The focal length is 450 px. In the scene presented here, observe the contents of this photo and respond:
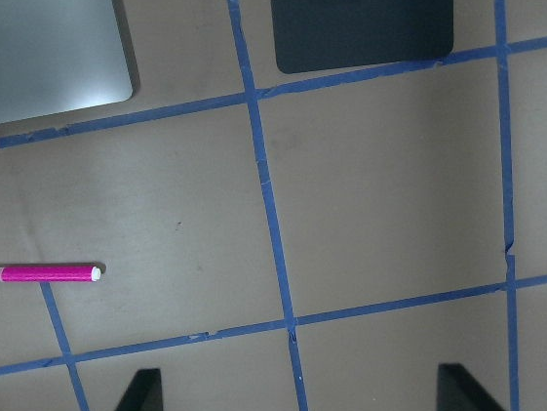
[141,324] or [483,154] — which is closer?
[483,154]

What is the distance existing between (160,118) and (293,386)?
0.324 meters

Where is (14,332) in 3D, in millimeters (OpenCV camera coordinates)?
(-281, 137, 482)

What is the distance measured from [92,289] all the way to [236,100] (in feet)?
0.813

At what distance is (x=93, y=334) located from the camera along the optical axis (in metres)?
0.485

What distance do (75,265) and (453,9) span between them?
443mm

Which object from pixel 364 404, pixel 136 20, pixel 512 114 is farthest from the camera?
pixel 364 404

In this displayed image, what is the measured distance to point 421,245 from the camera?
1.552 feet

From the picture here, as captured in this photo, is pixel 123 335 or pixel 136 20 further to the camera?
pixel 123 335

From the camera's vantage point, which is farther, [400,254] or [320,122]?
[400,254]

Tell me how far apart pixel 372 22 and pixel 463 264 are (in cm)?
26.0

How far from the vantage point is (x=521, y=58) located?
1.416 ft

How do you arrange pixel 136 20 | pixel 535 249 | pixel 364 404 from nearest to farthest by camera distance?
pixel 136 20 < pixel 535 249 < pixel 364 404

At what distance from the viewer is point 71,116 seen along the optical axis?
429mm

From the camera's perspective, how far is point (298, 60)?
0.424 meters

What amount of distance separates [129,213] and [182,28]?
18.4 cm

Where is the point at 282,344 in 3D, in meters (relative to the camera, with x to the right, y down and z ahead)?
(0.010, 0.152, 0.495)

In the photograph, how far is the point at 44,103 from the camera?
0.417m

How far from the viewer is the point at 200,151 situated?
44.2 centimetres

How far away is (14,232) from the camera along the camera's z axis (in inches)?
17.92

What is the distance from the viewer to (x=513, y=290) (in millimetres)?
489

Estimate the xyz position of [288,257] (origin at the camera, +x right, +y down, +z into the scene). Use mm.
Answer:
(15, 54, 471)

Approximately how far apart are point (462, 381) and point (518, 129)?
0.386 m
